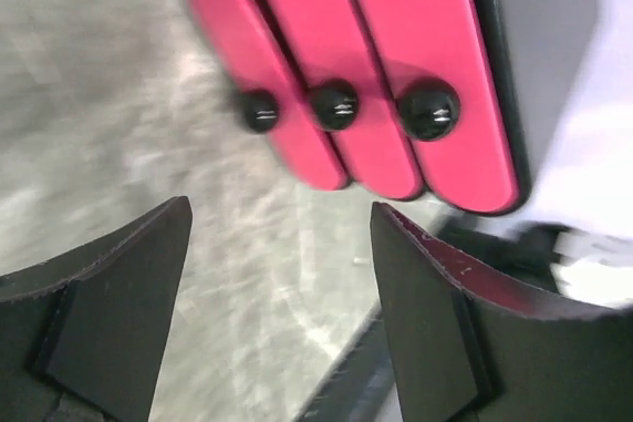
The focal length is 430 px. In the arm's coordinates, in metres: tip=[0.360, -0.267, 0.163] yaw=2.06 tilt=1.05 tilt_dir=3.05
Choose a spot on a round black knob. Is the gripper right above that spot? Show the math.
Round black knob: at (334, 100)
Where the gripper would land: (117, 174)
Offset right in the image ≈ 0.078 m
Offset up in the image ≈ 0.043 m
Image right, in the arm's axes = (cos(yaw), sin(yaw)) = (cos(2.06), sin(2.06)) = (-0.470, 0.883)
Image up, in the arm's axes = (-sin(yaw), cos(yaw)) = (-0.883, -0.470)
Move = offset right × image right + offset up × image up = 0.078 × (-0.470, 0.883) + 0.043 × (-0.883, -0.470) = (-0.075, 0.049) m
Goal = tip + move = (0.360, -0.267) + (-0.075, 0.049) = (0.285, -0.218) m
Length of the move = √((-0.075)² + 0.049²) = 0.090 m
Lined up (within 0.02 m)? 0.090 ≥ 0.02, so no
